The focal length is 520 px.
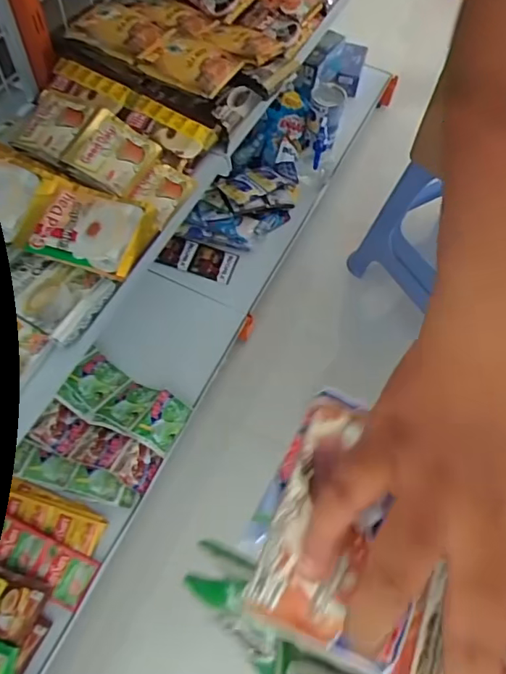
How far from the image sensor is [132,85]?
0.713 meters

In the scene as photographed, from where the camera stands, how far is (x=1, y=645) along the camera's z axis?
0.677 m

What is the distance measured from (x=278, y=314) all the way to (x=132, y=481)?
0.912 m

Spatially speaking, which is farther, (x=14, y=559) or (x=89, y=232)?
(x=14, y=559)

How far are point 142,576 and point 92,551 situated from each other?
0.165m

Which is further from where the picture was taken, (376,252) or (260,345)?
(260,345)

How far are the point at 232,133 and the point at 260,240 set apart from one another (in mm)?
422

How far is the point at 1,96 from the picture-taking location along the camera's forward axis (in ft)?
2.326

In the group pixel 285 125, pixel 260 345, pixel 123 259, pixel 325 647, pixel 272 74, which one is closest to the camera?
pixel 325 647

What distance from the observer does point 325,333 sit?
171.3cm

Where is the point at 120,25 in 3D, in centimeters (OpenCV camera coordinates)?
(-18.0, -42.5, 70.7)

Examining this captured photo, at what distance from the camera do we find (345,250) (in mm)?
1555

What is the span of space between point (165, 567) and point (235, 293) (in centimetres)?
53.8

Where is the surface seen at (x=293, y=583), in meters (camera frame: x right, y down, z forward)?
(0.016, 0.100, 0.210)

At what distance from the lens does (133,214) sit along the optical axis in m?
0.545

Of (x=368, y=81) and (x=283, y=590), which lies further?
(x=368, y=81)

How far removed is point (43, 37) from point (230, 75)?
0.252 meters

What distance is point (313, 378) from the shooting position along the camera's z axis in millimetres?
1768

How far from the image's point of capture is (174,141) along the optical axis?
66.2cm

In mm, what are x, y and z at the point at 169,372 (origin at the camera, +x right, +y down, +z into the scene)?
(-164, 71, 1025)

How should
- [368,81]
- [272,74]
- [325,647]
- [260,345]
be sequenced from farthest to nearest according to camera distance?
[260,345], [368,81], [272,74], [325,647]

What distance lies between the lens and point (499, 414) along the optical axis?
7.04 inches

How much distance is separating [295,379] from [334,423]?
1.533m
